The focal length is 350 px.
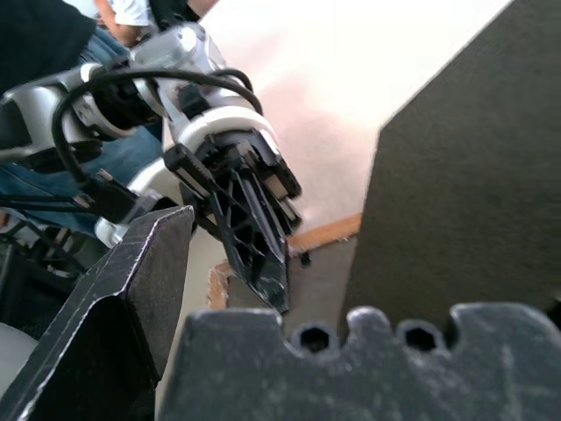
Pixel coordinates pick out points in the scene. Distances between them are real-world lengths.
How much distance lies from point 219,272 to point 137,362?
0.148m

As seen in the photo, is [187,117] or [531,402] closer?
[531,402]

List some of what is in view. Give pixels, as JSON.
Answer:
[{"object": "raised leg", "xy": [465, 192]}]

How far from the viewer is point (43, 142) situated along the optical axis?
255 millimetres

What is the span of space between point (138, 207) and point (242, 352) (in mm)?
169

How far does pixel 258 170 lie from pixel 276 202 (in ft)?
0.072

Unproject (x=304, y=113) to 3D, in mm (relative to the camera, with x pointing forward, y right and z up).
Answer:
(291, 24, 81)

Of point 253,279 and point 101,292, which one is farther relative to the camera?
point 253,279

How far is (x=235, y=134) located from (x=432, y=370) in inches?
6.82

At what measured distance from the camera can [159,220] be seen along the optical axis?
0.081 metres

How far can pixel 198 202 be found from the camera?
197 mm

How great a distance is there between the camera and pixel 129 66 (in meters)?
0.258

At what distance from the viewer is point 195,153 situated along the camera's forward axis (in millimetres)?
193

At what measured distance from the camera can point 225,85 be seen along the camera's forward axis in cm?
21.7

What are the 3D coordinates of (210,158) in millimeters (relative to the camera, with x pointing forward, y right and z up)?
(188, -35, 28)

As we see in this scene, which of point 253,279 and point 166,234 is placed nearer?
point 166,234

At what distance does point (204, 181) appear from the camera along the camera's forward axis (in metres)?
0.176

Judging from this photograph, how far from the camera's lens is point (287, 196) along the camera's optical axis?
0.685 ft
